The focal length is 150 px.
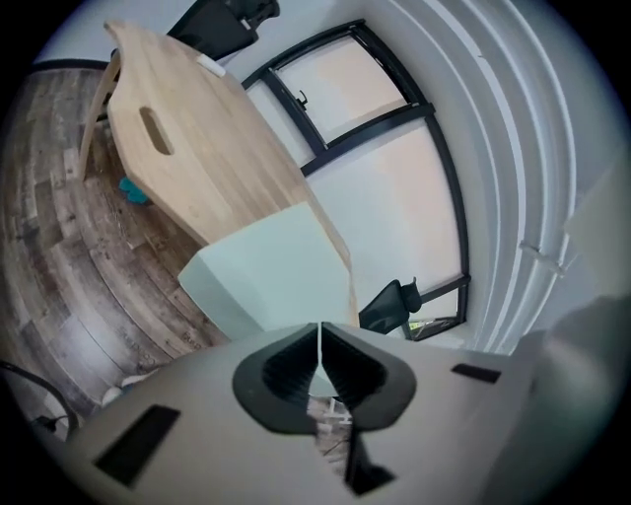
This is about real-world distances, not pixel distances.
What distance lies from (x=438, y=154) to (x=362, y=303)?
1614mm

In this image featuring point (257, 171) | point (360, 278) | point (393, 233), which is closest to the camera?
point (257, 171)

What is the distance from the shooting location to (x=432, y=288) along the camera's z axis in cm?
140.0

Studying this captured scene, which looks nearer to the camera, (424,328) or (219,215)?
(219,215)

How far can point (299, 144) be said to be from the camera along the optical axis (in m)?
0.937

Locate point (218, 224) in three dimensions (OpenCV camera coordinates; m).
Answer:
(-0.126, -0.036, 0.169)

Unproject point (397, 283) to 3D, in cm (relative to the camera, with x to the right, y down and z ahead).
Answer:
(60.5, 23.5, 101.6)

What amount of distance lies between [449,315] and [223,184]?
2590 mm

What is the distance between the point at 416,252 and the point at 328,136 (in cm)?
123.5

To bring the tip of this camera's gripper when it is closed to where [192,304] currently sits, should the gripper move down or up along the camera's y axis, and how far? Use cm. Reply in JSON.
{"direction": "down", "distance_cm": 22.9}

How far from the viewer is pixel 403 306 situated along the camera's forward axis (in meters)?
1.067

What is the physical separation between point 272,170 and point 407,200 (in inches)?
43.08

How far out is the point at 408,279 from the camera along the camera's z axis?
1.391 m

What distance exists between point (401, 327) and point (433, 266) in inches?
37.02

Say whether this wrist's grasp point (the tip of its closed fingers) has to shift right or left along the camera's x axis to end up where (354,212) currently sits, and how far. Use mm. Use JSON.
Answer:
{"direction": "right", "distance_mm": 297}

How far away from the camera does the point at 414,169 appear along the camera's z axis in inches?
36.70

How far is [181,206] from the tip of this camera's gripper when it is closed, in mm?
191

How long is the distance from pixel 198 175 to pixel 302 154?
3.321ft

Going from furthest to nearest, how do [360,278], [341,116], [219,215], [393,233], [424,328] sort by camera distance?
[424,328] > [360,278] > [393,233] > [341,116] > [219,215]

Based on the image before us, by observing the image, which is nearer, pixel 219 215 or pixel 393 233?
pixel 219 215

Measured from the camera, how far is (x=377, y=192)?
1.064 m

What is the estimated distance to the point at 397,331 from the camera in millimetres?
1724

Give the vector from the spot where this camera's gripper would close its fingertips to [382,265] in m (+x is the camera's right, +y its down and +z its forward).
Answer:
(0.619, 0.078, 1.246)

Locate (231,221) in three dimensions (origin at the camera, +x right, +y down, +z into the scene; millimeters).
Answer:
(-121, -44, 191)

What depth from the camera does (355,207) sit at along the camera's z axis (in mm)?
1142

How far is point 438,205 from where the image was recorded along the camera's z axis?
1.022m

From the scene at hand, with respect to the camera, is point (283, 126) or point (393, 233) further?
point (393, 233)
